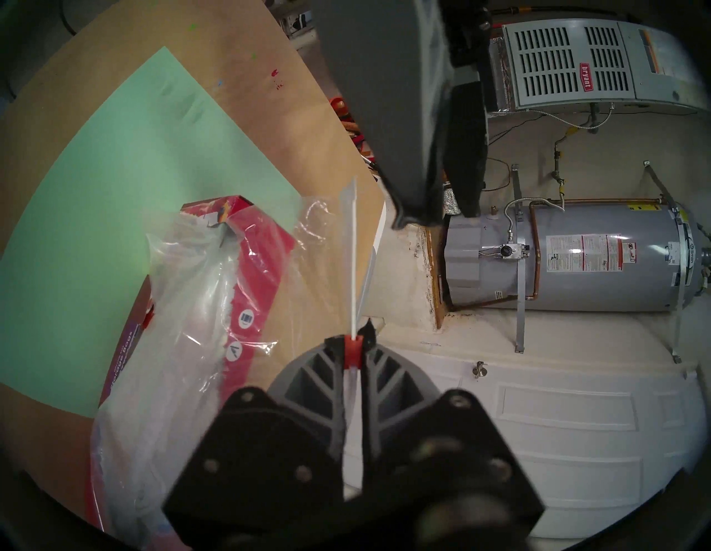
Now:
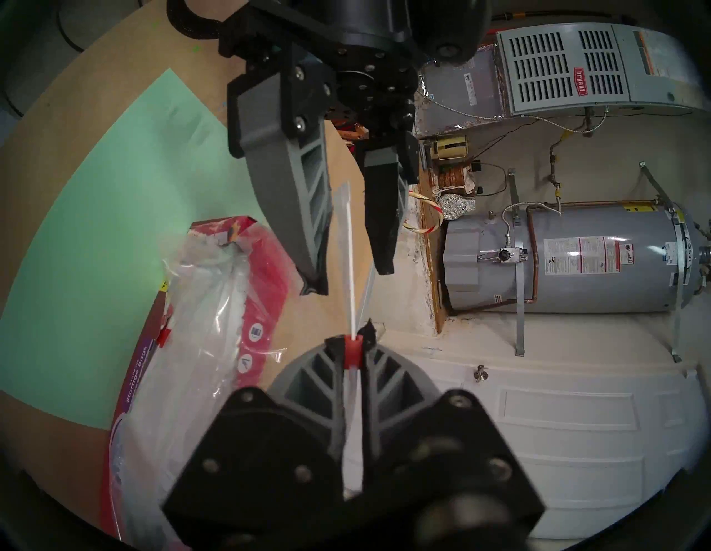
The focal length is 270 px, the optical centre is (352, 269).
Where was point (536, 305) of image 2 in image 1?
[537, 302]
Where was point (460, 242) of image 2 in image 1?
[461, 237]
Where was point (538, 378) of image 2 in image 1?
[538, 376]
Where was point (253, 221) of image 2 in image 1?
[246, 202]
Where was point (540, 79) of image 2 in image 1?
[546, 73]
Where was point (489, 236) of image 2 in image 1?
[491, 231]
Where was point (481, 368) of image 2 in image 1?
[480, 364]
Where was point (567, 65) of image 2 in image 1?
[573, 60]
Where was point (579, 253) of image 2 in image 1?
[581, 251]
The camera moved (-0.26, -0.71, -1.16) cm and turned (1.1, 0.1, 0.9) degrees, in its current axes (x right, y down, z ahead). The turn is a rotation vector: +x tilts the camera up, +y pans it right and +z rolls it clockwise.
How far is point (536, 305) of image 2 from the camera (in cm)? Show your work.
Same point in image 1: (537, 302)
Lens distortion: too large to triangulate
Depth by eye ~ 142.3 cm
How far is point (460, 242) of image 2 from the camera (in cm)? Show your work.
Same point in image 1: (461, 237)
Lens distortion: small
Corrected for the turn = (461, 237) rotated by (-1.1, -0.1, -0.9) degrees = (460, 241)
Parallax in y = 241 - 242 = -1 px, too small to triangulate
Depth by eye ~ 151.1 cm
